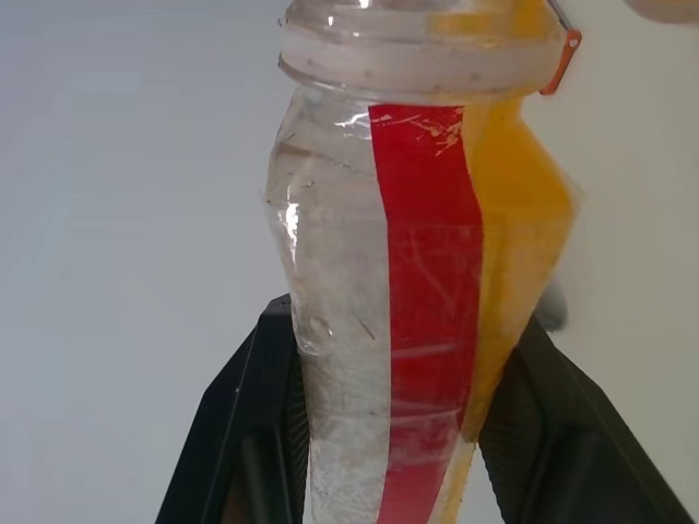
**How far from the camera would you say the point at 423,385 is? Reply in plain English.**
The camera is separated from the point at 423,385 by 6.7 centimeters.

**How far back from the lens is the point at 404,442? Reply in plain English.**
From the viewpoint of this photo, the point at 404,442 is 7.4 centimeters away.

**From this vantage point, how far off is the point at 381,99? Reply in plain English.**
The depth of the point at 381,99 is 6.1 centimeters.

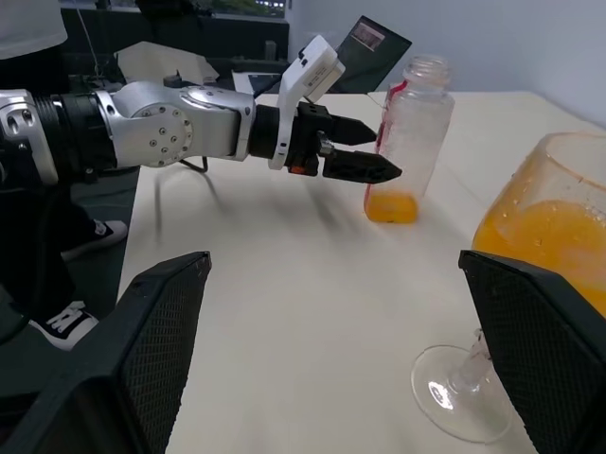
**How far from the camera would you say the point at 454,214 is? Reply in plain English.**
The camera is separated from the point at 454,214 by 40.4 centimeters.

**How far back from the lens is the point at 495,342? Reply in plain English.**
From the viewpoint of this photo, the point at 495,342 is 8.7 centimeters away.

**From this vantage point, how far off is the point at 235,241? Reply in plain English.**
The depth of the point at 235,241 is 34.4 centimeters.

